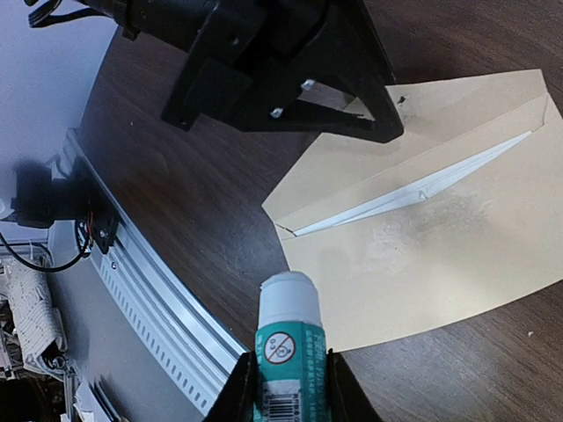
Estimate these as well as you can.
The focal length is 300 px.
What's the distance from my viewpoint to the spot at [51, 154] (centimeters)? Roughly 49.0 cm.
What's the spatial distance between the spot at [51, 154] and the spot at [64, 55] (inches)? About 8.4 in apart.
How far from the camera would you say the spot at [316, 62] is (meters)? Roughly 0.091 m from the viewpoint.
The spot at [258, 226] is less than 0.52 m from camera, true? Yes.
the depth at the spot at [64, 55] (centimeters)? About 38.8 cm.
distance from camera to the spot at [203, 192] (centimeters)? The spot at [203, 192] sits about 27.4 cm away.
